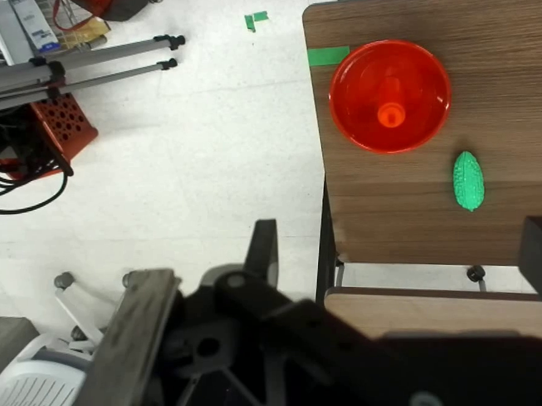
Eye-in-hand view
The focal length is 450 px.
I'd like to know the width of the bowl. (Unit: mm) Tell me briefly.
Close to 159mm.
How far away from the viewer does the bowl sit, in mm? Tell me briefly.
646mm or so.
